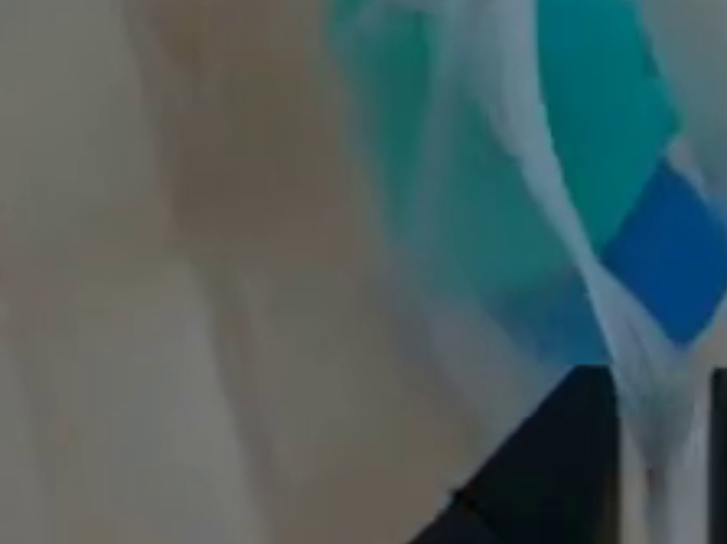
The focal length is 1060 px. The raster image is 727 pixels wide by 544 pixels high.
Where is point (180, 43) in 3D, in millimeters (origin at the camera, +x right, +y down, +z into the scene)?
(-45, -58, 279)

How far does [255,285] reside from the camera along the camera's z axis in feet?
0.87

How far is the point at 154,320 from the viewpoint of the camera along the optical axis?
0.26 m

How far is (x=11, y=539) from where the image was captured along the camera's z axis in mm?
255

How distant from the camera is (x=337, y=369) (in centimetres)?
26.1

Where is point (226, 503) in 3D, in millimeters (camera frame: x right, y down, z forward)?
(-30, 53, 255)

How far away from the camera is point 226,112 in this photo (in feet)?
0.90

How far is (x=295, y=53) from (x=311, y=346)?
0.08 meters

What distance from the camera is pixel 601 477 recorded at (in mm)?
79

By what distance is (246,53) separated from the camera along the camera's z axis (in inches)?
10.93

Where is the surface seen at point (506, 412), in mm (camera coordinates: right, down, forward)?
(36, 34, 258)

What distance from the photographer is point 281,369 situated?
261 millimetres

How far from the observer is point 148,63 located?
0.28m
